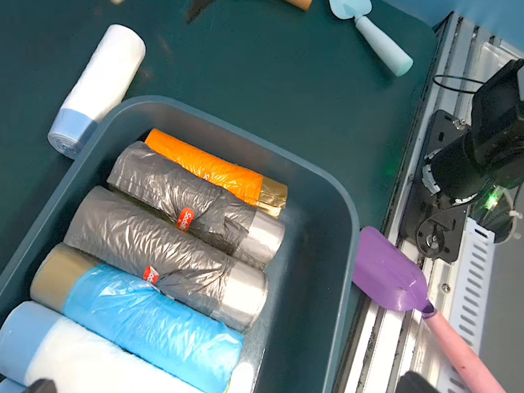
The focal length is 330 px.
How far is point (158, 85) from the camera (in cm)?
40.3
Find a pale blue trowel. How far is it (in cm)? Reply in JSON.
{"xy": [349, 1], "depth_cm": 51.1}
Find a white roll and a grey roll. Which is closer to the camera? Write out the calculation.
White roll: at (111, 387), depth ≈ 21.6 cm
Grey roll: at (220, 220), depth ≈ 26.8 cm
Compare the depths: 21.6 < 26.8
Closer: white roll
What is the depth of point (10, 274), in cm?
23.9
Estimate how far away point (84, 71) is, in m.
0.361
